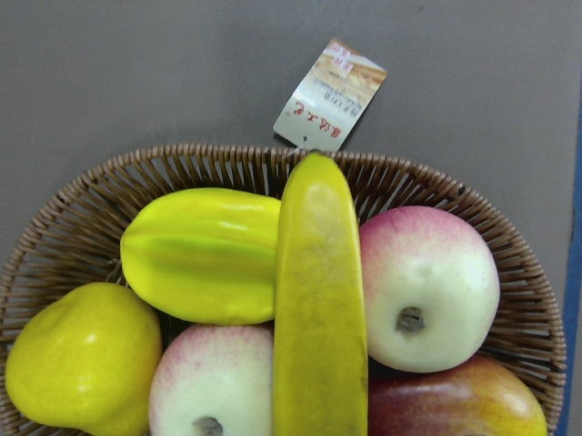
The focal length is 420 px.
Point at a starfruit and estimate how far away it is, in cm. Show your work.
Pixel: (196, 249)
Edge pixels: (194, 320), (202, 188)
Size in the image = sqrt((202 - 194)^2 + (320 - 188)^2) = 132 px
Physical size: about 6.8 cm
Depth = focal length * physical size / size in the image = 420 * 6.8 / 132 = 21.6 cm
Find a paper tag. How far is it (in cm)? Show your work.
Pixel: (322, 111)
Edge pixels: (301, 82), (357, 118)
Size in the image = sqrt((357 - 301)^2 + (118 - 82)^2) = 67 px
Physical size: about 4.2 cm
Depth = focal length * physical size / size in the image = 420 * 4.2 / 67 = 26.3 cm
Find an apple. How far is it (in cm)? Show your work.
Pixel: (429, 272)
Edge pixels: (425, 206), (437, 370)
Size in the image = sqrt((437 - 425)^2 + (370 - 206)^2) = 164 px
Physical size: about 7.8 cm
Depth = focal length * physical size / size in the image = 420 * 7.8 / 164 = 20.0 cm
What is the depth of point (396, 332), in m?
0.191
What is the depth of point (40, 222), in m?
0.230
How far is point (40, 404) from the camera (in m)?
0.196
